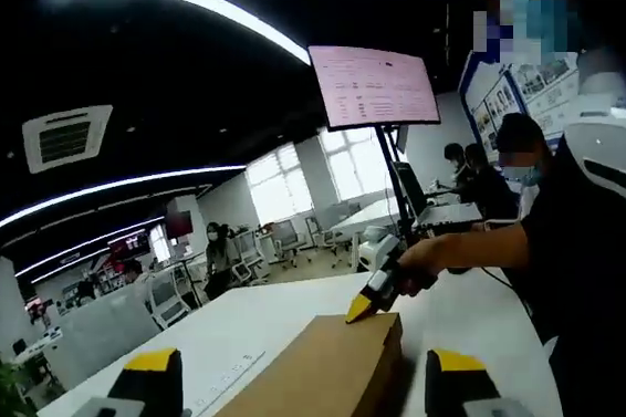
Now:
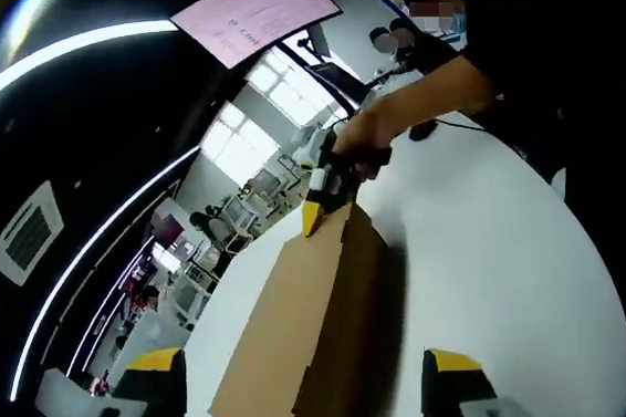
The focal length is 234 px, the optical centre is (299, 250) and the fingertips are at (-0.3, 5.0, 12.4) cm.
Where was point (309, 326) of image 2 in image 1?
[341, 402]
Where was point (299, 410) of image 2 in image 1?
out of view
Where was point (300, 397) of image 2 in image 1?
out of view
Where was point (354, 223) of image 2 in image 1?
[393, 331]
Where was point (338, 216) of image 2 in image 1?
[382, 319]
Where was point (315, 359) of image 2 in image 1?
out of view
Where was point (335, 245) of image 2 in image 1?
[377, 344]
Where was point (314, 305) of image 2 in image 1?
[351, 388]
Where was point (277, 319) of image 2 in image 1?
[304, 384]
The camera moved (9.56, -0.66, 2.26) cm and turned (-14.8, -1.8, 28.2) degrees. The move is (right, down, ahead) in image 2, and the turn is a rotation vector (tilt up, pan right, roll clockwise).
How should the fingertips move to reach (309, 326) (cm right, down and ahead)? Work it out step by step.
Same point in image 1: (341, 402)
Lens distortion: too large to triangulate
Estimated depth: about 20.1 cm
Right of the camera: about 0.9 cm
Down from the camera: about 6.8 cm
From the fingertips = (right, down, depth) - fingertips = (0.9, 6.8, 20.1) - (-0.3, 5.0, 12.4) = (1.2, 1.8, 7.7) cm
Is that point where the fingertips would close? no
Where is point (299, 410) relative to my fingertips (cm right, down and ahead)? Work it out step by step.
Same point in image 1: out of view, so can't triangulate
Estimated depth: about 14.4 cm
Right of the camera: about 0.0 cm
Down from the camera: about 11.9 cm
From the fingertips = (right, down, depth) - fingertips = (0.0, 11.9, 14.4) - (-0.3, 5.0, 12.4) = (0.3, 6.9, 2.0) cm
Is that point where the fingertips would close? no
